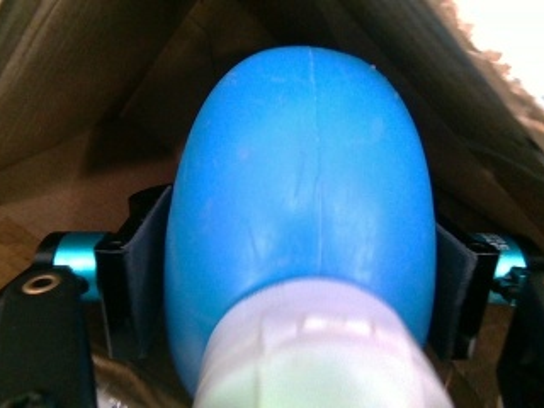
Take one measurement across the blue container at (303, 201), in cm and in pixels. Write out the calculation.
Real size ≈ 5.8 cm
Edge pixels: (167, 233), (427, 181)
Apparent size = √((427 - 167)² + (233 - 181)²) = 265 px
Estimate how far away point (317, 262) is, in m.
0.070
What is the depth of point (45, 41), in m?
0.074
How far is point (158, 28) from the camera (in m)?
0.162
